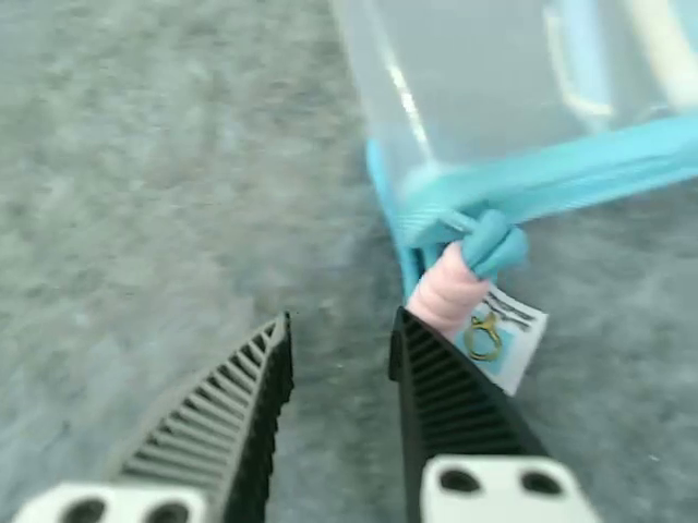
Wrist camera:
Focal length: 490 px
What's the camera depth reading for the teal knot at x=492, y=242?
About 11.7 cm.
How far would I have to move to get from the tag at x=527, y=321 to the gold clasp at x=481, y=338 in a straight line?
About 1.5 cm.
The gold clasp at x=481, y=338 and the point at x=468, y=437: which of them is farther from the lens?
The gold clasp at x=481, y=338.
